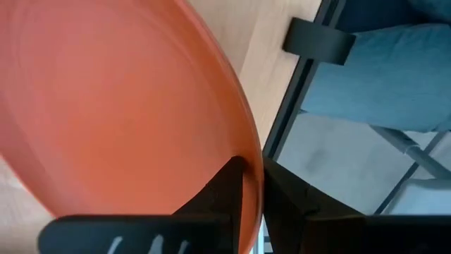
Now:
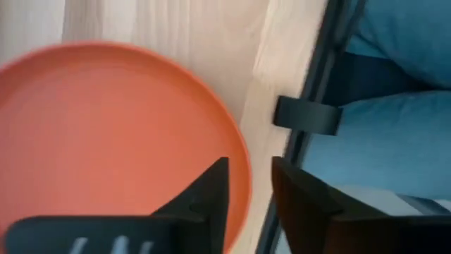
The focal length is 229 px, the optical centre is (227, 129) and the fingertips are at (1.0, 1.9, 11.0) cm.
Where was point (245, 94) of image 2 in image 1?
[257, 14]
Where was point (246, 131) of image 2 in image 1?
[254, 56]
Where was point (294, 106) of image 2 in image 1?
[306, 30]
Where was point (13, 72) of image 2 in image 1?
out of view
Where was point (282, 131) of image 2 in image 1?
[291, 58]
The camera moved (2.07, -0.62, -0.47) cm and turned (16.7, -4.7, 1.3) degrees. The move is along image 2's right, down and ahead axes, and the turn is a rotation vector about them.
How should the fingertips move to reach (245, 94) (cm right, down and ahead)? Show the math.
Same point in image 1: (257, 14)
Lens distortion: small
With the camera's turn undone = (257, 14) rotated by (-16.7, 4.7, -1.3) degrees = (271, 87)
Disparity in x = 271 - 245 = 26 px
Pixels from centre = 271 - 227 = 44 px
Depth = (focal length × move right - pixels from centre × move ahead) / disparity = (229 × 2.07 - 44 × (-0.47)) / 26 = (474.03 - (-20.68)) / 26 = 494.71 / 26 = 19.0 cm
Right of the camera = (x - centre x) × depth / focal length = (245 - 227) × 19.0 / 229 = 1.5 cm
Down from the camera = (y - centre y) × depth / focal length = (94 - 129) × 19.0 / 229 = -2.9 cm
Offset = (right, down, depth) - fingertips = (1.5, -2.9, 19.0) - (1.0, 1.9, 11.0) = (0.5, -4.8, 8.0) cm
Between the fingers? no
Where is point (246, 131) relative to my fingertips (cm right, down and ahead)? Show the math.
Same point in image 1: (254, 56)
Lens distortion: small
With the camera's turn undone = (254, 56) rotated by (-16.7, 4.7, -1.3) degrees = (271, 124)
Disparity in x = 271 - 246 = 25 px
Pixels from centre = 271 - 227 = 44 px
Depth = (focal length × move right - pixels from centre × move ahead) / disparity = (229 × 2.07 - 44 × (-0.47)) / 25 = (474.03 - (-20.68)) / 25 = 494.71 / 25 = 19.8 cm
Right of the camera = (x - centre x) × depth / focal length = (246 - 227) × 19.8 / 229 = 1.6 cm
Down from the camera = (y - centre y) × depth / focal length = (131 - 129) × 19.8 / 229 = 0.2 cm
Offset = (right, down, depth) - fingertips = (1.6, 0.2, 19.8) - (1.0, 1.9, 11.0) = (0.6, -1.7, 8.8) cm
Between the fingers? no
